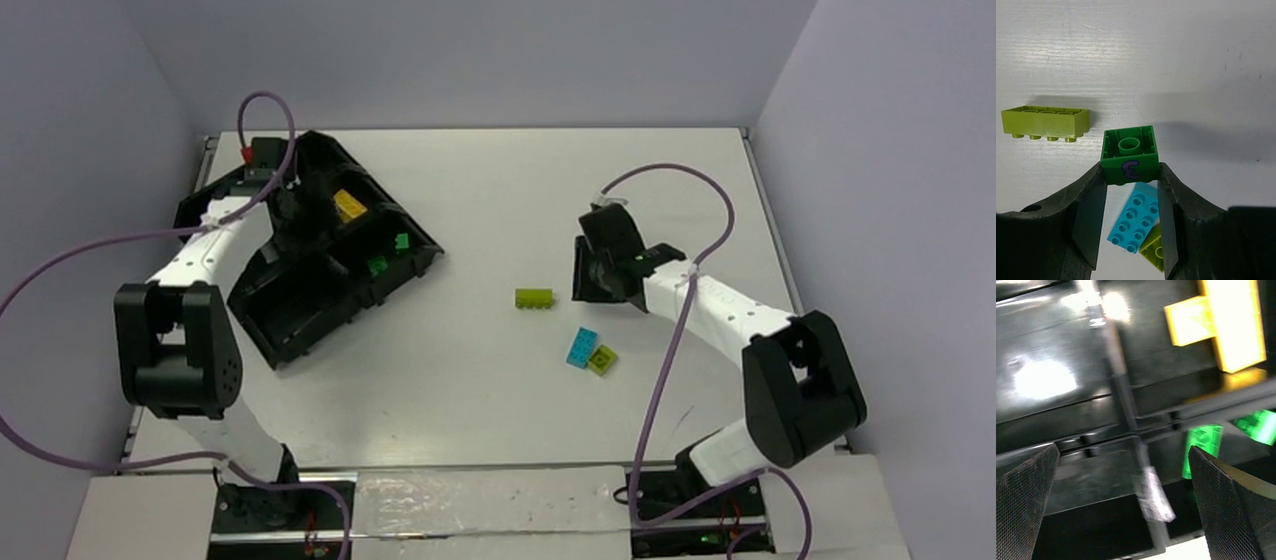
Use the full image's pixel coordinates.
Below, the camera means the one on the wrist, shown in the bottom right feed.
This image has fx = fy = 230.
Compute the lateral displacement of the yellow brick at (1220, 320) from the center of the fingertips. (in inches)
Right: 3.0 in
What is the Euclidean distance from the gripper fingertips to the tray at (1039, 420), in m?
0.095 m
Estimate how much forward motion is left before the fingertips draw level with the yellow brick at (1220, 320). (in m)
0.099 m
